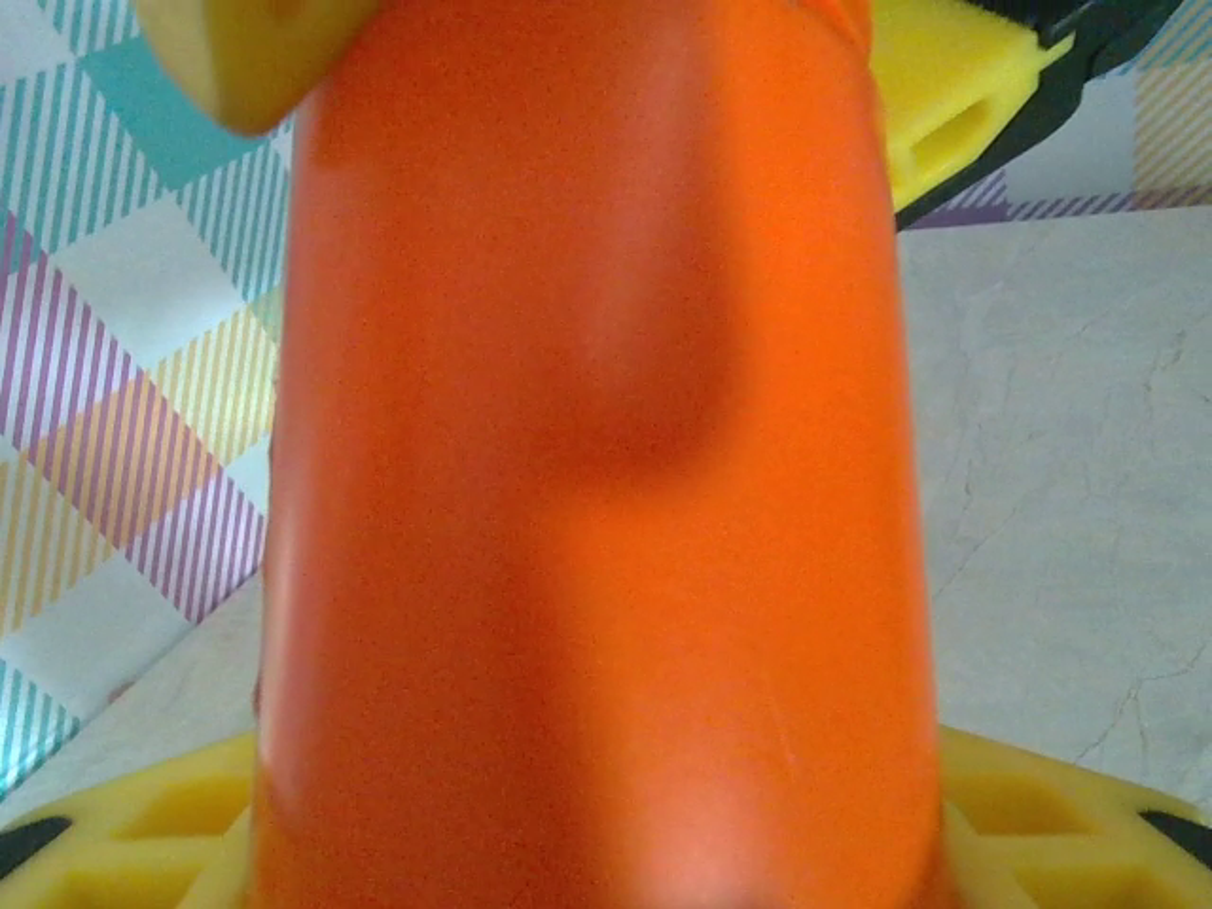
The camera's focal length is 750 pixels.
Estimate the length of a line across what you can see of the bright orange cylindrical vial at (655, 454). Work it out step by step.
Physical span ~ 4.9 cm
Edge pixels: (273, 454), (911, 454)
Span in pixels = 911 - 273 = 638 px
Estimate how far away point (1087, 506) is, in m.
0.343
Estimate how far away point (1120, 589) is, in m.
0.305
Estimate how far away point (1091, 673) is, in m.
0.283
